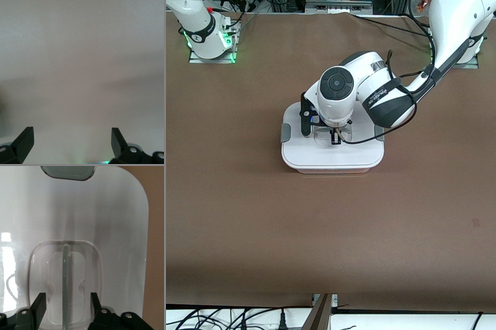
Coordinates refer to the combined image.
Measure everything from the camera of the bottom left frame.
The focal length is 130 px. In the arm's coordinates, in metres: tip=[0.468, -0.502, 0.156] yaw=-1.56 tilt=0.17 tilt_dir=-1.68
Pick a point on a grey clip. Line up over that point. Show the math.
Grey clip: at (67, 172)
Spot straight below the gripper: (66, 293)
Gap right in the picture: about 0.006 m
Gap up in the picture: about 0.163 m
Picture right, in the arm's axes = (cos(yaw), sin(yaw)) = (cos(-1.56), sin(-1.56)) = (0.011, -1.000)
Picture up, in the arm's axes = (-sin(yaw), cos(yaw)) = (1.000, 0.011)
Move = gap right * picture right + gap up * picture up = 0.006 * (0.011, -1.000) + 0.163 * (1.000, 0.011) = (0.163, -0.004) m
Target = tip + move = (0.468, -0.502) + (0.163, -0.004) = (0.631, -0.506) m
Length of the move = sqrt(0.163^2 + (-0.004)^2) = 0.163 m
Lined up to begin with (within 0.02 m)? 0.163 >= 0.02, so no
